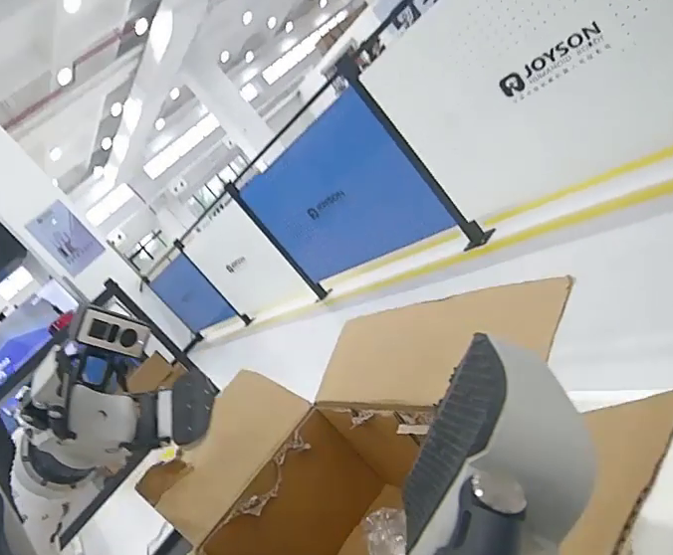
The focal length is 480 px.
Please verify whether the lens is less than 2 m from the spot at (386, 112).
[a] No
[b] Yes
[a] No
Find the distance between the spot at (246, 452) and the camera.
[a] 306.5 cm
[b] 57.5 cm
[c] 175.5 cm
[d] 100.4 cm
[b] 57.5 cm
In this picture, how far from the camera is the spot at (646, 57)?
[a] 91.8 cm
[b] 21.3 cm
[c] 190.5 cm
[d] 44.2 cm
[c] 190.5 cm
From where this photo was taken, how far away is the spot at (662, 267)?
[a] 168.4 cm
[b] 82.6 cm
[a] 168.4 cm
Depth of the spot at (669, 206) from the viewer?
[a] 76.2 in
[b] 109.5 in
[a] 76.2 in
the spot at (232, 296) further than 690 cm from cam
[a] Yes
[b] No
[b] No
